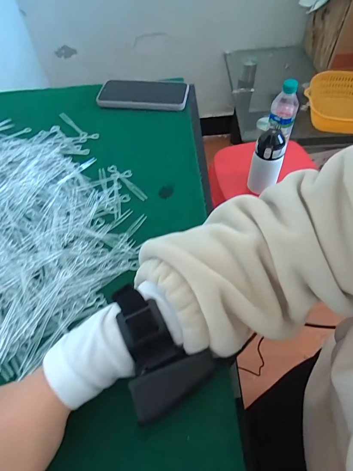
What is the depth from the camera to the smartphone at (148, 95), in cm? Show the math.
Opposite edges: (98, 92), (187, 97)
Physical size across the line of sight ≈ 16.2 cm
Size in pixels = sqrt((187 - 98)^2 + (97 - 92)^2) = 89 px
Focal length ≈ 290 px
Depth = focal length * physical size / size in pixels = 290 * 16.2 / 89 = 52.8 cm
